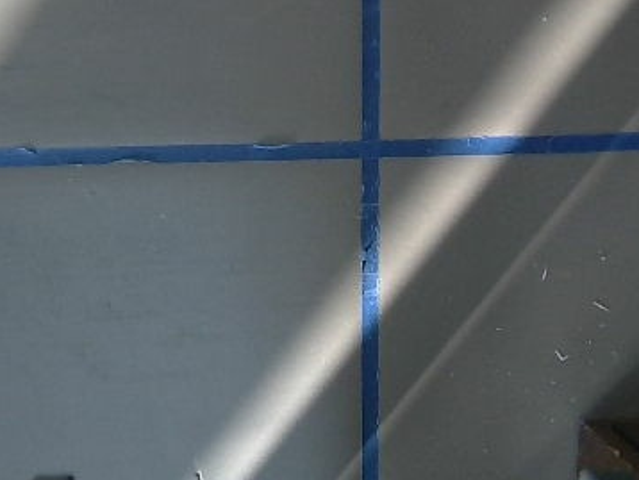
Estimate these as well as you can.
1. I'd like to know the distance between the surface at (414,190) and the surface at (566,430). A rough figure will do.
Roughly 168 mm in a straight line.
2. Along the viewing direction, how far away is the surface at (566,430)? A rough figure will do.
Roughly 490 mm.
3. Tell me how far it is between the surface at (323,49) and the surface at (322,275). A rough figure will do.
My estimate is 124 mm.
4. Camera-to-surface at (107,215) range? A rough figure will do.
I'd say 462 mm.
5. I want to know how far the surface at (323,49) is from the camera. A rough figure will do.
About 453 mm.
6. Looking at this photo, what's the depth of the surface at (322,275)? A rough figure will do.
Depth: 471 mm.
7. If you measured straight from the surface at (107,215) to the surface at (13,375) with a ruler, what would you get? A rough figure will do.
It comes to 111 mm.
